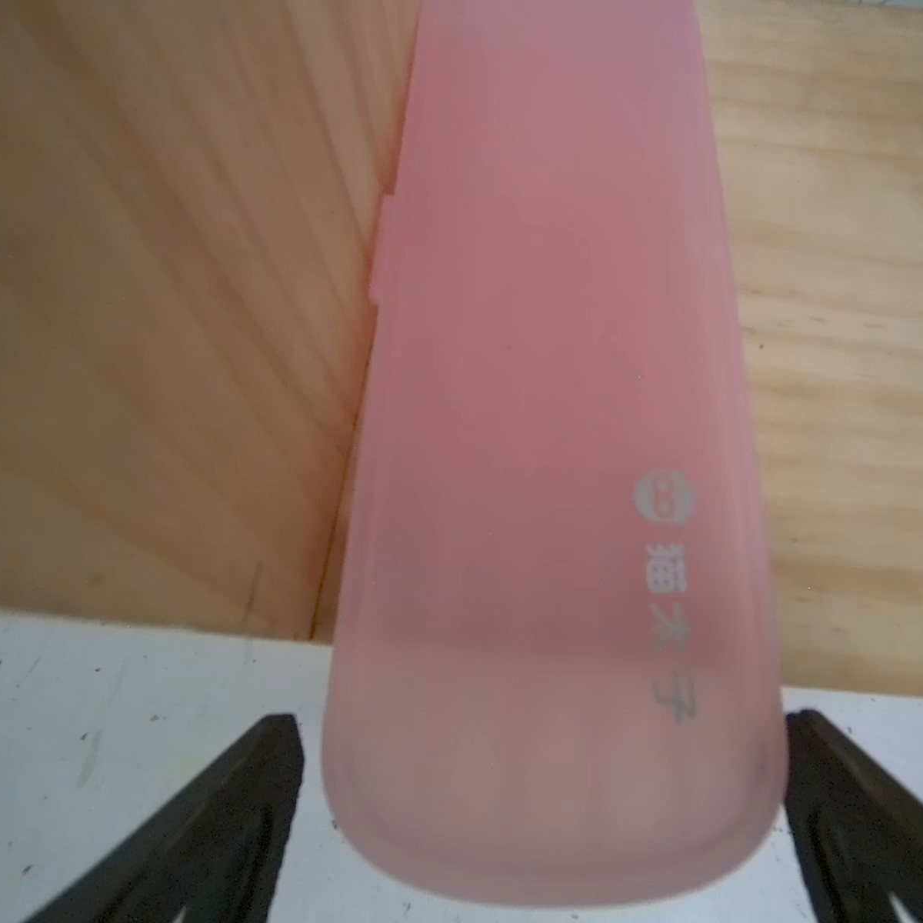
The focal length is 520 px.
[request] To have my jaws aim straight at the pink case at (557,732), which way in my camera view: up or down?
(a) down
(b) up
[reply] b
